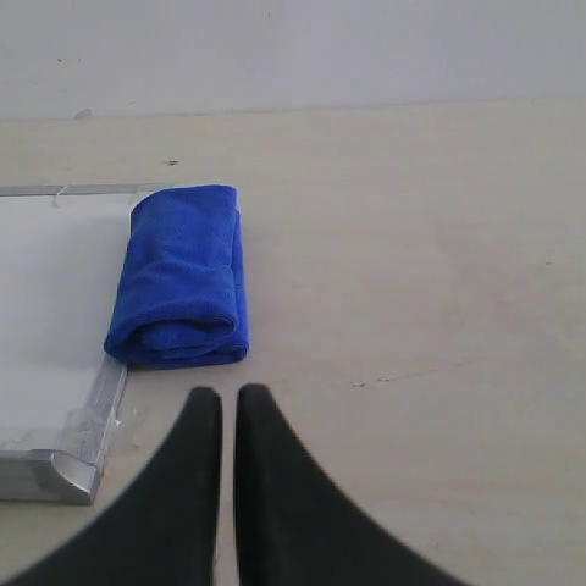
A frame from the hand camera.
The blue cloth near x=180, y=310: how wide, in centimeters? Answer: 8.3 centimeters
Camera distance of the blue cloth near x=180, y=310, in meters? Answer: 0.343 meters
